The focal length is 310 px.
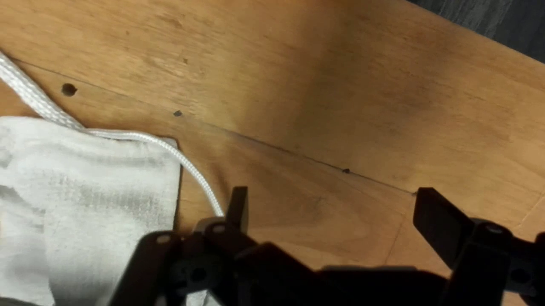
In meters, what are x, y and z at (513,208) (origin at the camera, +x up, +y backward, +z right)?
(-0.051, -0.296, 0.227)

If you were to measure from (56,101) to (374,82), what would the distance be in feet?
0.80

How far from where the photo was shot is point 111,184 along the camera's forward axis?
0.797ft

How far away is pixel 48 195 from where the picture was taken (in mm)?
233

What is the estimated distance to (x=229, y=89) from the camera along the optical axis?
24.2 centimetres

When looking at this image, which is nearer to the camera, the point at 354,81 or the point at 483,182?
the point at 354,81

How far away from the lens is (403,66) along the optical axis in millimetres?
256

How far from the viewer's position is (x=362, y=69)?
0.827 feet

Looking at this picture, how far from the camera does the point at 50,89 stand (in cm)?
22.6

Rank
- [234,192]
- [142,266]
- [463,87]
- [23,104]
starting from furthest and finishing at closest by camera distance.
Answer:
[463,87] > [23,104] > [234,192] > [142,266]

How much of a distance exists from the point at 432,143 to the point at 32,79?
317mm

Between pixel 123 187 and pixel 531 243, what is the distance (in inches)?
9.78

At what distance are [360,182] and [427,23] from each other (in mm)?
140

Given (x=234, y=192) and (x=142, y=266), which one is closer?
(x=142, y=266)

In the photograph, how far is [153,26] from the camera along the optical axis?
8.92 inches

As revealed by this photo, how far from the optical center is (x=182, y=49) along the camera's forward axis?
232mm

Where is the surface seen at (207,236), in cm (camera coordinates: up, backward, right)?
(-2.9, -11.1, -2.3)

